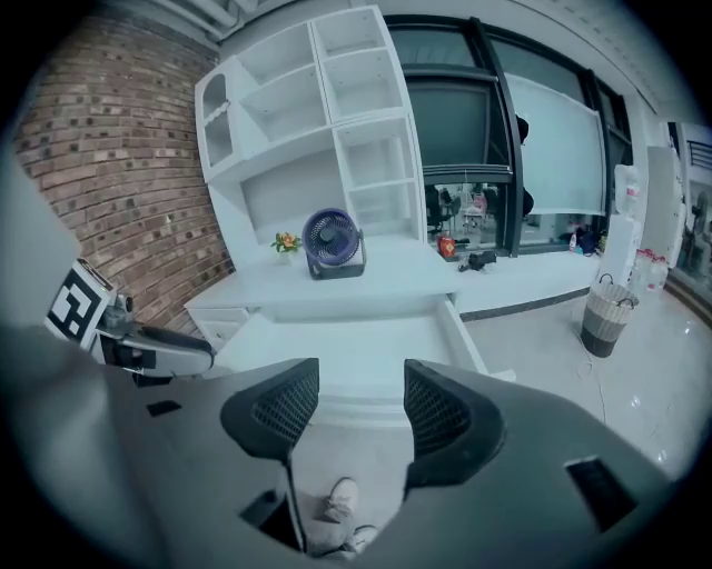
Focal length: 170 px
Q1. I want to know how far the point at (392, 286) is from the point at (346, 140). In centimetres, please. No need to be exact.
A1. approximately 69 centimetres

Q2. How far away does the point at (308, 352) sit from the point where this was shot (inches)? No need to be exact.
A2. approximately 16 inches

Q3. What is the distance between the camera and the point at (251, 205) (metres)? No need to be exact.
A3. approximately 0.95 metres

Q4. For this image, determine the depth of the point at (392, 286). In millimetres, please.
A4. approximately 388 millimetres

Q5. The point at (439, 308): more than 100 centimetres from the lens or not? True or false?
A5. false

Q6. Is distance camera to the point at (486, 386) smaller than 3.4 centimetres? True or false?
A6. false

